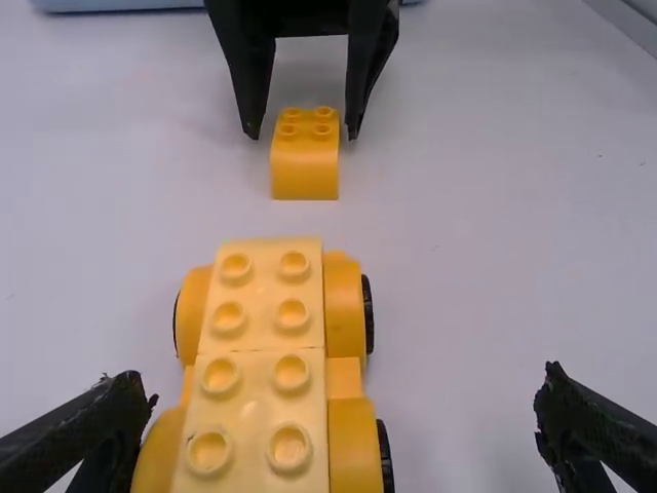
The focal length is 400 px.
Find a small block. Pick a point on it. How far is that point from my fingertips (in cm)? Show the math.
Where the fingertips would meet: pixel (339, 395), depth ≈ 9.5 cm
Small block: pixel (305, 163), depth ≈ 18.4 cm
Ahead = object depth - fingertip depth = 18.4 - 9.5 = 8.9 cm
Right of the fingertips ≈ -1.5 cm
Down from the fingertips ≈ -7.4 cm
Total distance = sqrt(ahead^2 + right^2 + down^2) = sqrt(8.9^2 + (-1.5)^2 + (-7.4)^2) = 11.7 cm
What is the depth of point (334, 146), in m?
0.19
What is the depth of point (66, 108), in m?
0.26
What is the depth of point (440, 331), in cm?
14.5
